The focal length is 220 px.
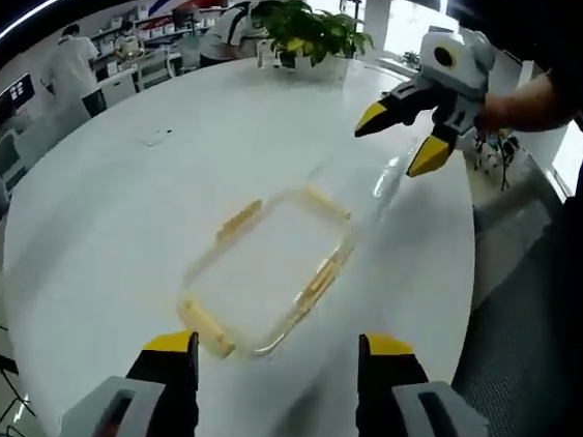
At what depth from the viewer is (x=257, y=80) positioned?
2.132ft

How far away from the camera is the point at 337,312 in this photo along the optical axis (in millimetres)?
183

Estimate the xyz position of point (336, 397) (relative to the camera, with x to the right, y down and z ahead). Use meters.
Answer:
(0.039, 0.144, 0.133)

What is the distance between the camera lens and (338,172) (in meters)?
0.315

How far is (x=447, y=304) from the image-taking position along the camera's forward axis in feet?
0.620

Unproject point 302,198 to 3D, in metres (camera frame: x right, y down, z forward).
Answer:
(0.014, -0.025, 0.271)

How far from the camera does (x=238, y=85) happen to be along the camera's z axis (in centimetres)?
60.4

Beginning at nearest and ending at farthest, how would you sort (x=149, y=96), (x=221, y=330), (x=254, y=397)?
(x=254, y=397)
(x=221, y=330)
(x=149, y=96)

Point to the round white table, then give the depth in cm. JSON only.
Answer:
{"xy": [109, 204], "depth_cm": 24.8}

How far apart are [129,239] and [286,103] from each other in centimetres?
45.9

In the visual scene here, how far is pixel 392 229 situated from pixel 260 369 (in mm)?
214

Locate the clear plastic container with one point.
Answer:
[262, 273]

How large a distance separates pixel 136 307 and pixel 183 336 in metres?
0.131

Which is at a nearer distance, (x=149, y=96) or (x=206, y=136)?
(x=206, y=136)

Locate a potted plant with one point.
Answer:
(311, 30)

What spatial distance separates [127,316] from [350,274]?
0.755 feet

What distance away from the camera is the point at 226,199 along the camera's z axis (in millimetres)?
263

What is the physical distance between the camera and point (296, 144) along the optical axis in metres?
0.357

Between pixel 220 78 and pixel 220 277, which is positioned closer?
pixel 220 277

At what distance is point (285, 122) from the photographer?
41.3 centimetres
